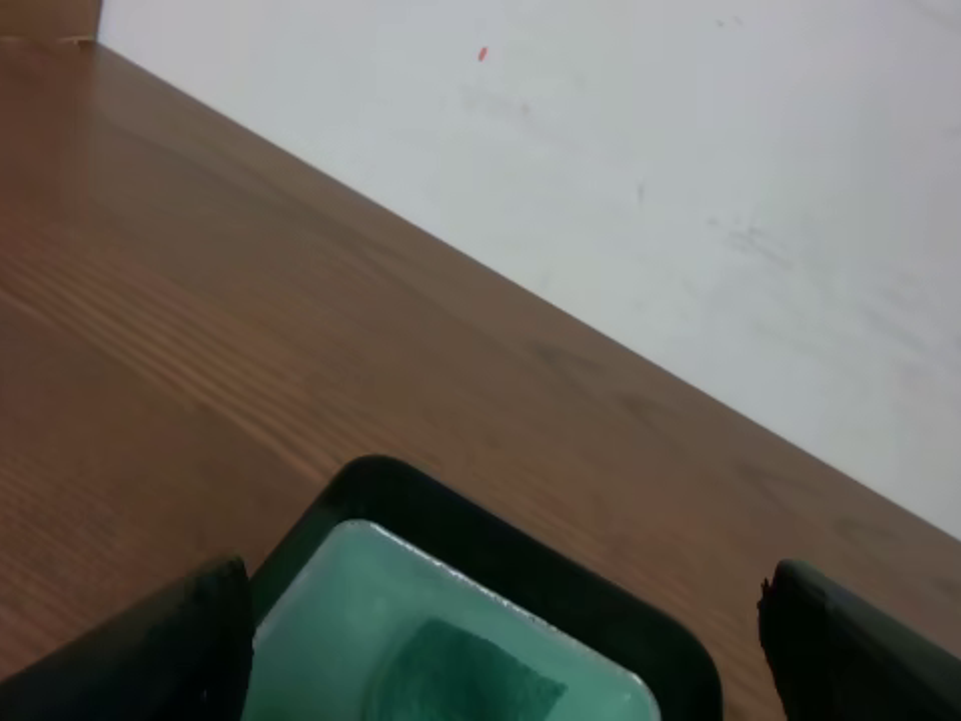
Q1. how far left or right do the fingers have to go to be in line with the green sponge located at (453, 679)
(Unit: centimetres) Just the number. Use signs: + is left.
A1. 1.9

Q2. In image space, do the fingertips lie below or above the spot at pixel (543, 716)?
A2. above

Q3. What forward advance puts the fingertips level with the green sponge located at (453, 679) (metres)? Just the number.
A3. 0.089

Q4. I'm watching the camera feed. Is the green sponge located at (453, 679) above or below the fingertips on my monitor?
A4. below

